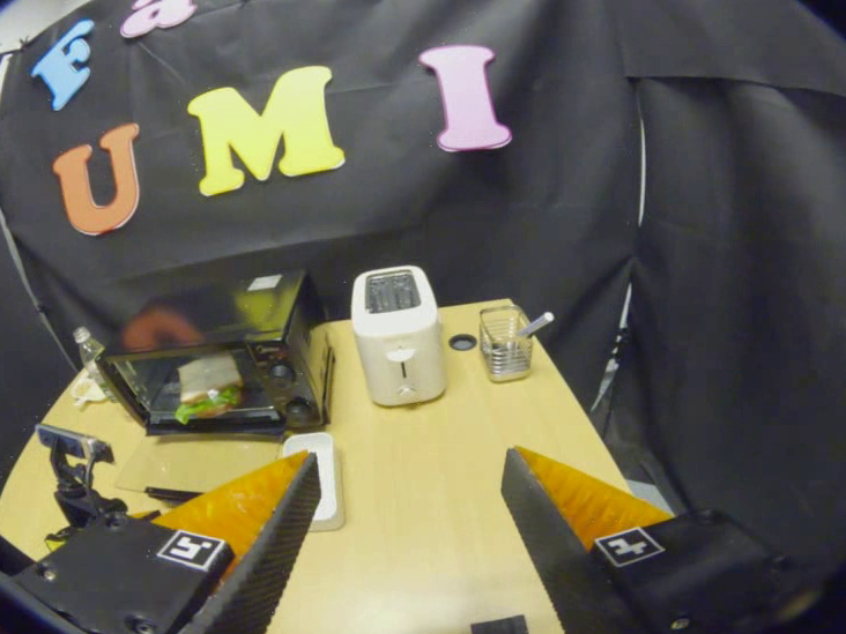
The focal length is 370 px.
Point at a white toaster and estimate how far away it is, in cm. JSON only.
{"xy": [394, 306], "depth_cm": 57.0}
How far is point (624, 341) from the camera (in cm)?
101.8
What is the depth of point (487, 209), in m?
0.84
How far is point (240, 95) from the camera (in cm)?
67.3
